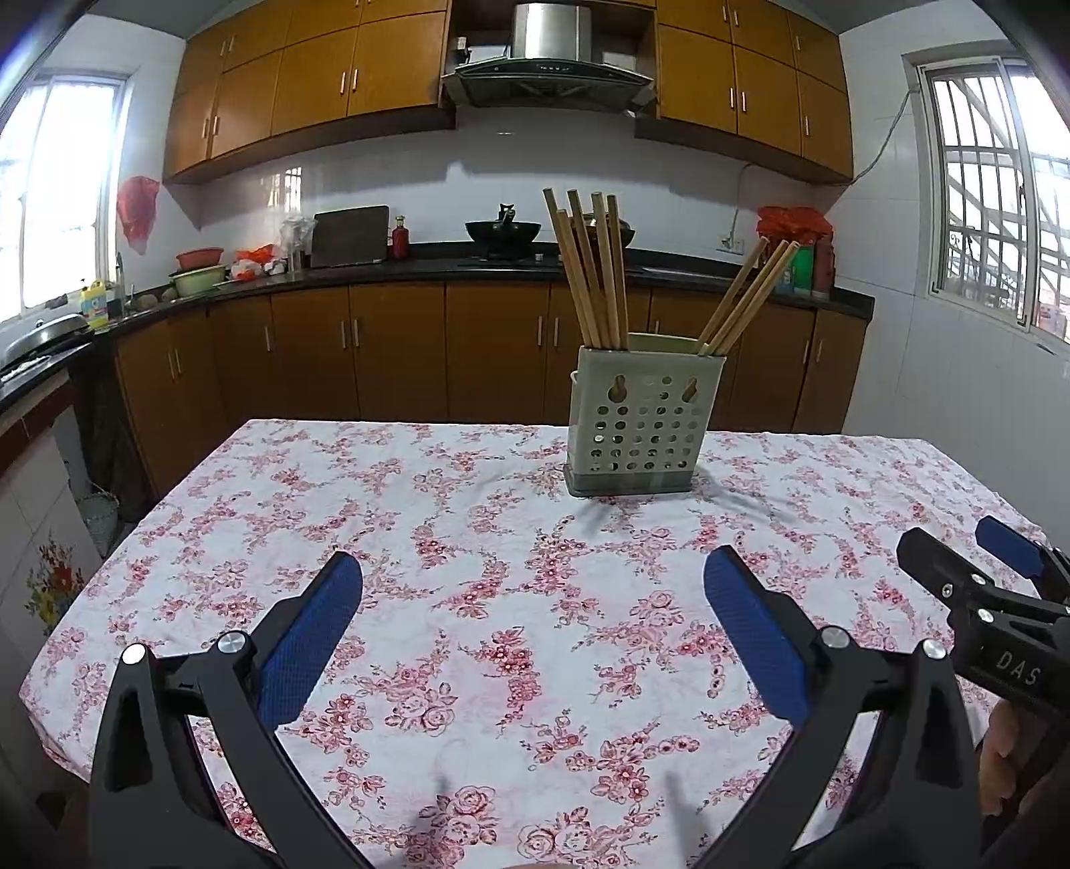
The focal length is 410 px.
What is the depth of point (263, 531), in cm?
30.2
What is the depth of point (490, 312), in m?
1.46
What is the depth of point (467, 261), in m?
1.60
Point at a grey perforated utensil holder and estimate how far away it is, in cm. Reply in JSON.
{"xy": [640, 412], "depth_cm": 35.8}
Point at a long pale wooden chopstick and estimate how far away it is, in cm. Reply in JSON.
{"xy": [722, 312], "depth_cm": 32.4}
